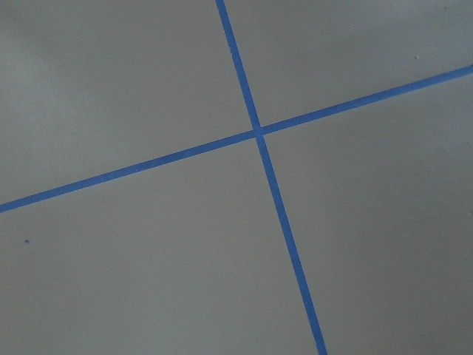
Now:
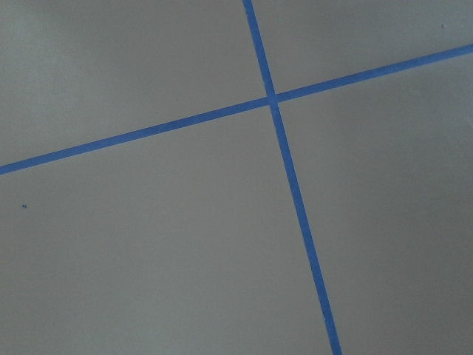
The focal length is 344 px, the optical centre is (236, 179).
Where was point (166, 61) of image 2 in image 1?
[157, 99]
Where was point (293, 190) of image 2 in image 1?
[281, 217]
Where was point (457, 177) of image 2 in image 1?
[437, 200]
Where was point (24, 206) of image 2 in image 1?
[27, 241]
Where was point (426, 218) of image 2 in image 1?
[410, 240]
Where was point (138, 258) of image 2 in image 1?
[135, 288]
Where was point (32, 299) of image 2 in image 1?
[34, 331]
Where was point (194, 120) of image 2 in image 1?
[185, 154]
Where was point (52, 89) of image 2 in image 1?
[51, 129]
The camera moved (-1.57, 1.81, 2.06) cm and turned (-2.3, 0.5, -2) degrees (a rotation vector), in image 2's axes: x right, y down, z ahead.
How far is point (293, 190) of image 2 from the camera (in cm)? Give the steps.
Same point in image 1: (281, 217)
Lens distortion: small
With the camera's turn undone = (281, 217) rotated by (2.3, -0.5, 2) degrees = (277, 205)
Shift in x = 277 - 293 = -16 px
Pixels from centre = 277 - 236 = 41 px
Depth = (focal length × move right - pixels from centre × move ahead) / shift = (344 × (-1.57) - 41 × 2.06) / (-16) = (-540.08 - 84.46) / (-16) = -624.54 / (-16) = 39.0 cm
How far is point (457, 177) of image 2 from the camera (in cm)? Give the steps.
Same point in image 1: (437, 200)
Lens distortion: small
With the camera's turn undone = (437, 200) rotated by (2.3, -0.5, 2) degrees = (432, 193)
Shift in x = 432 - 457 = -25 px
Pixels from centre = 432 - 236 = 196 px
Depth = (focal length × move right - pixels from centre × move ahead) / shift = (344 × (-1.57) - 196 × 2.06) / (-25) = (-540.08 - 403.76) / (-25) = -943.84 / (-25) = 37.8 cm
